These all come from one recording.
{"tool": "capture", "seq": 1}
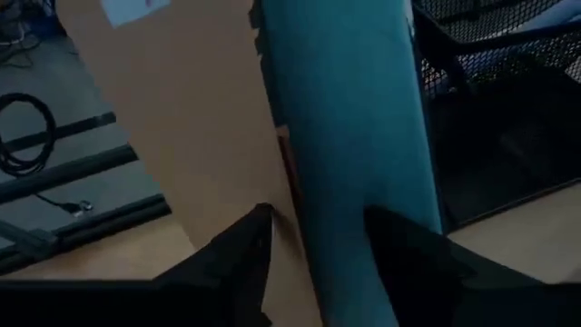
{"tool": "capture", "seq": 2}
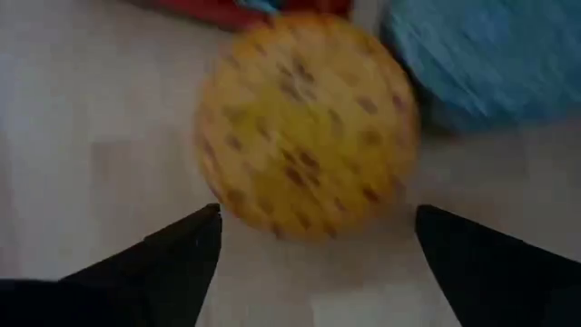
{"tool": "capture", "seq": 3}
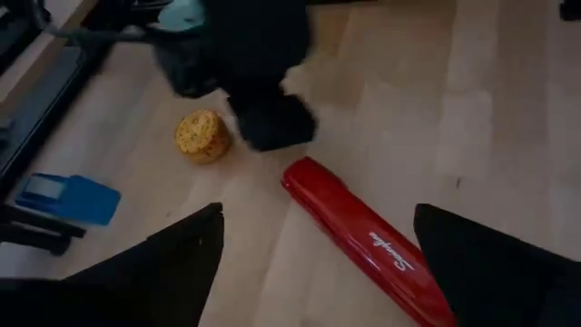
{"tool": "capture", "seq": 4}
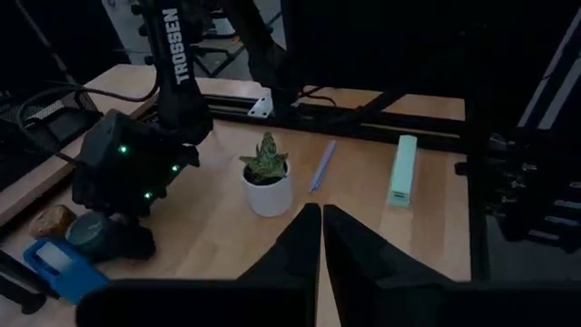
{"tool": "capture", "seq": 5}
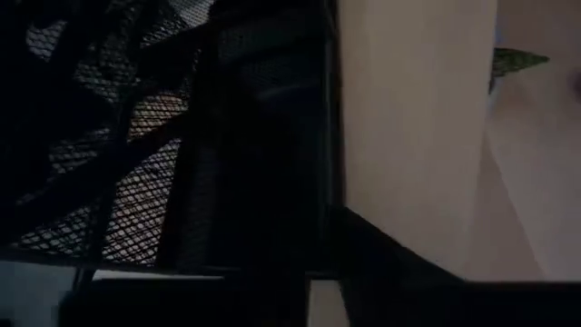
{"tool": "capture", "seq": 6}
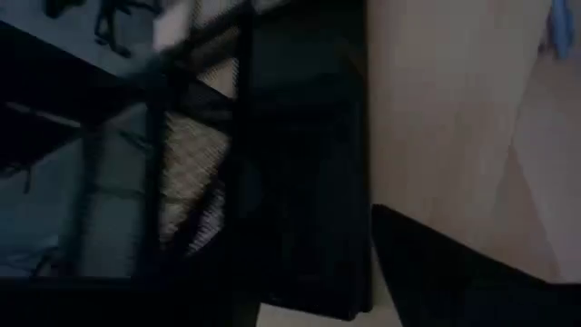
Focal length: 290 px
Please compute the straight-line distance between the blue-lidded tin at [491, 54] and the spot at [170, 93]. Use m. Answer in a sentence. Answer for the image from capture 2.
Measured in 3D, the distance from the blue-lidded tin at [491, 54] to the spot at [170, 93] is 0.112 m.
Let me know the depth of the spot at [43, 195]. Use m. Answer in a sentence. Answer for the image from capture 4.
From the look of it, the spot at [43, 195] is 0.561 m from the camera.
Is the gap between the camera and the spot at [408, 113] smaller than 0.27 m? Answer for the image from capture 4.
No.
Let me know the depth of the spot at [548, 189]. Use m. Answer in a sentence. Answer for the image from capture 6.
Looking through the camera, the spot at [548, 189] is about 0.241 m away.
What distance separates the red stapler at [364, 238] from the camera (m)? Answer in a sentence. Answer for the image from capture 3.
From where the picture was taken, the red stapler at [364, 238] is about 0.221 m away.
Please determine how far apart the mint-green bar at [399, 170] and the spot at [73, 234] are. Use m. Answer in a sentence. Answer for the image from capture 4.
The segment joining the mint-green bar at [399, 170] and the spot at [73, 234] has a length of 0.481 m.
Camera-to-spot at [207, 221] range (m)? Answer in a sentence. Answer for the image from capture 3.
The spot at [207, 221] has a depth from the camera of 0.088 m.
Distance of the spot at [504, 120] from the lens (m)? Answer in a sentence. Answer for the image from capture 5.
Seen from the camera, the spot at [504, 120] lies at a depth of 0.247 m.
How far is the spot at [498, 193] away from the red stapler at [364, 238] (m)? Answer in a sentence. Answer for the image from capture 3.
Measured point to point, the spot at [498, 193] and the red stapler at [364, 238] are 0.130 m apart.
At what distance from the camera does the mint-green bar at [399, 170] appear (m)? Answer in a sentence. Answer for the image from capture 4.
The photo places the mint-green bar at [399, 170] at a depth of 0.464 m.
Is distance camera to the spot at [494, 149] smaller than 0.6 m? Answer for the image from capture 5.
Yes.
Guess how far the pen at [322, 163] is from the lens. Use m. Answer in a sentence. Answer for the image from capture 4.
The distance between the lens and the pen at [322, 163] is 0.541 m.
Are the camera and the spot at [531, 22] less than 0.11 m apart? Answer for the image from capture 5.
No.
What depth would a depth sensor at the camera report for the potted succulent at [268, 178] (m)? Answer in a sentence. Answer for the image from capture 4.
From where the picture was taken, the potted succulent at [268, 178] is about 0.440 m away.
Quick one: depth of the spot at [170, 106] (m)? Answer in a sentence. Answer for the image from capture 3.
The camera sees the spot at [170, 106] at a depth of 0.443 m.
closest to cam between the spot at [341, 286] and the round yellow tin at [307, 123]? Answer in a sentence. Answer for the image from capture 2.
Of the two, the spot at [341, 286] and the round yellow tin at [307, 123], the one nearest the camera is the round yellow tin at [307, 123].
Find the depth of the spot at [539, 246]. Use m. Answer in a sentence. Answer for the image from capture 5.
Measured from the camera, the spot at [539, 246] is 0.209 m away.
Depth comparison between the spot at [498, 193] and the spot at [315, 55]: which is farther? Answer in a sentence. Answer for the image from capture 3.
Ranking the spot at [498, 193] and the spot at [315, 55] by depth, the farther comes out as the spot at [315, 55].
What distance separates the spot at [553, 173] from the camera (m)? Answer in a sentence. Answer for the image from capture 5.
Along the camera's viewing axis, the spot at [553, 173] is 0.221 m out.
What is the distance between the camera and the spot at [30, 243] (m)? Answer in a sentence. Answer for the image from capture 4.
The spot at [30, 243] appears at a camera distance of 0.494 m.
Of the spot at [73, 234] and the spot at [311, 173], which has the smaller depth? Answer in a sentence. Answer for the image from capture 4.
Of the spot at [73, 234] and the spot at [311, 173], the one in front from the camera's view is the spot at [73, 234].
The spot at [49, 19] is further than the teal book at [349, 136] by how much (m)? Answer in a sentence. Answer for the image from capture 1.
Along the optical axis, the spot at [49, 19] lies beyond the teal book at [349, 136] by 1.553 m.
